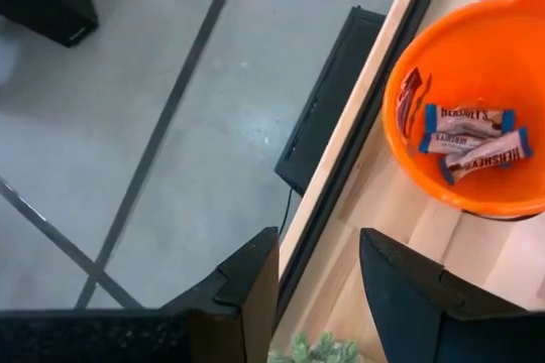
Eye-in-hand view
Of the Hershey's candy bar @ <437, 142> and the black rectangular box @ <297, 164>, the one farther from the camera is the black rectangular box.
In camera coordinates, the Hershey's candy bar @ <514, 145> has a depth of 31.7 centimeters.
